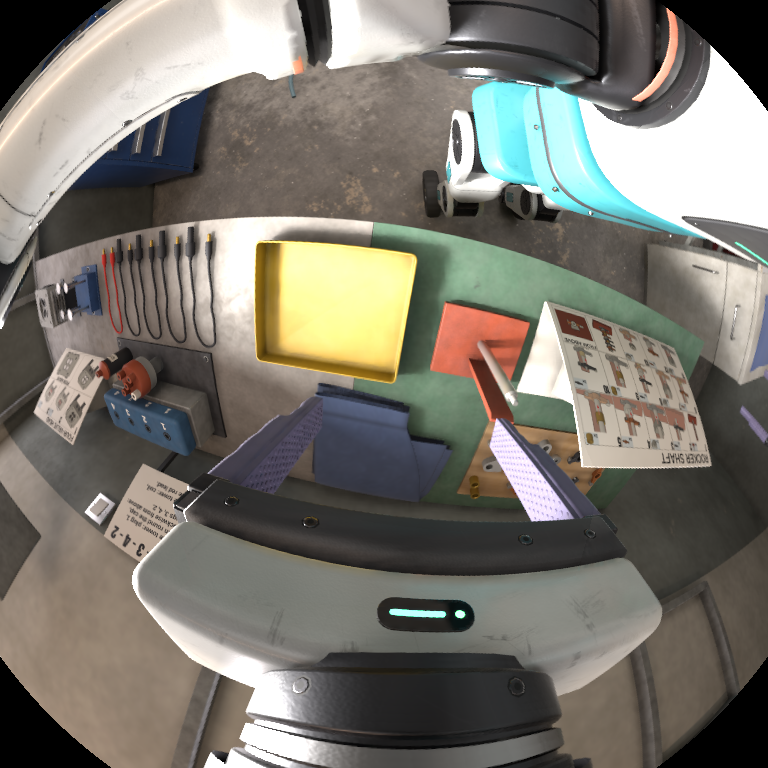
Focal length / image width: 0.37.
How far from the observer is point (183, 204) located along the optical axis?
1.10 m

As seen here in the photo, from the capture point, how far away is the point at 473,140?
13.30 inches

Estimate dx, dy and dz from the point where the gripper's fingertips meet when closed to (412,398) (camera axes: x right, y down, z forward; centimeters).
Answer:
(3.9, 0.0, 36.5)

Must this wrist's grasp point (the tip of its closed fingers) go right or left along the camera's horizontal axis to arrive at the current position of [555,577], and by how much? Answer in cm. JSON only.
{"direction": "right", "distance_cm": 2.3}

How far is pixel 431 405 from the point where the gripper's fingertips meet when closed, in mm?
378

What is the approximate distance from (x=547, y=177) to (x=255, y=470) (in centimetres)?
37.4

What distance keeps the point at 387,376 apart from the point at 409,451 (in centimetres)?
18.3

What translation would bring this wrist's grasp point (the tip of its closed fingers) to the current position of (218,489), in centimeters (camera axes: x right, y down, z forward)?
(-6.8, 0.2, -13.5)

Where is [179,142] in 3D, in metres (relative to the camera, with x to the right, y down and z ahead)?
(-0.955, -1.128, 0.724)

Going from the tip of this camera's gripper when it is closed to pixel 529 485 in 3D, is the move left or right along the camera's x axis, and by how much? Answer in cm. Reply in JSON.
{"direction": "right", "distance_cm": 5.8}

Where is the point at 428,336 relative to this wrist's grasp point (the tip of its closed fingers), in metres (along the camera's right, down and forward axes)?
(0.062, -0.115, 0.300)

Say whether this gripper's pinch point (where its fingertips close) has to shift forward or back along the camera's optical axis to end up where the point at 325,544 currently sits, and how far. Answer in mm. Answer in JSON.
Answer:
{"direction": "back", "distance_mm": 146}

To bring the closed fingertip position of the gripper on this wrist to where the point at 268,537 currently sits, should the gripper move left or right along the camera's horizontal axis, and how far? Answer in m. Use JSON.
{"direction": "left", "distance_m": 0.046}

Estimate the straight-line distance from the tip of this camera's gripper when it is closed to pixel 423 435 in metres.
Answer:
0.42

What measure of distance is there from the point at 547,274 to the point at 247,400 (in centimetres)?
68.6

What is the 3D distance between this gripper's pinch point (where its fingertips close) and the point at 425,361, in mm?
337

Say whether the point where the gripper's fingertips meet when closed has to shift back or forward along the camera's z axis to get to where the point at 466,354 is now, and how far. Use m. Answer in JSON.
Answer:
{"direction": "forward", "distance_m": 0.290}

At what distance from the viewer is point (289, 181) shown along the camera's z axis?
105.7 centimetres

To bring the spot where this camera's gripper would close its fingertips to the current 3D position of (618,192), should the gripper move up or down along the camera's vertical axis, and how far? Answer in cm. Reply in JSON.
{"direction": "up", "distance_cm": 20.8}

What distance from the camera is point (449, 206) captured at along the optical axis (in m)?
0.68
